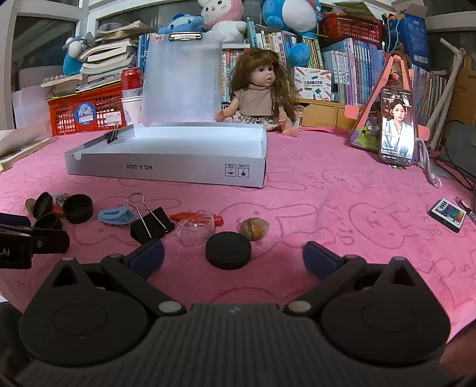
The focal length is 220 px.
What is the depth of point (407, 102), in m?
0.336
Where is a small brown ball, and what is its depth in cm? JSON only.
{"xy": [253, 229], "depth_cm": 16.6}
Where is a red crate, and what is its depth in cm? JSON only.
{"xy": [339, 27], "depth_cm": 51.9}
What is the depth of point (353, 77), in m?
0.567
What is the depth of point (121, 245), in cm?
15.8
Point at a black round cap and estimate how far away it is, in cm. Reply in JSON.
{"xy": [227, 249], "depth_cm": 15.4}
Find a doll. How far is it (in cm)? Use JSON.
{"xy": [261, 87], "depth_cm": 51.9}
